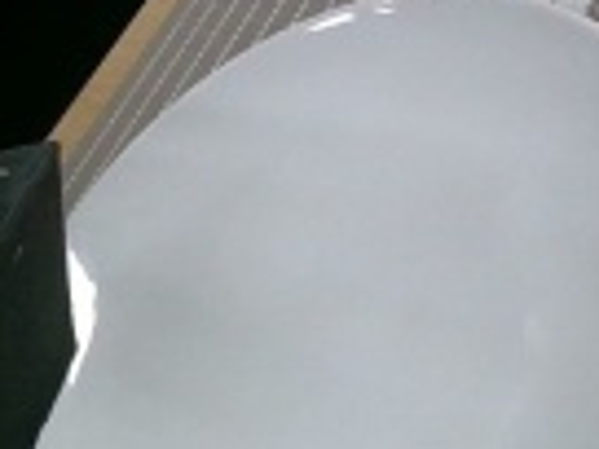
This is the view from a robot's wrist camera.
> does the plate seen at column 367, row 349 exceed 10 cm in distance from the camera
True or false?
true
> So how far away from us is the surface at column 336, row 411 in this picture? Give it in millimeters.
232 mm
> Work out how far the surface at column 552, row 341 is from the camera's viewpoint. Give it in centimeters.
21.0 cm
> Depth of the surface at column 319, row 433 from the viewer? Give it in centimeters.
23.2 cm
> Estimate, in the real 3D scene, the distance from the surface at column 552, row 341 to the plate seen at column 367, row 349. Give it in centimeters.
4.7 cm
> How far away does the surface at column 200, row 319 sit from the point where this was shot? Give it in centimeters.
27.5 cm
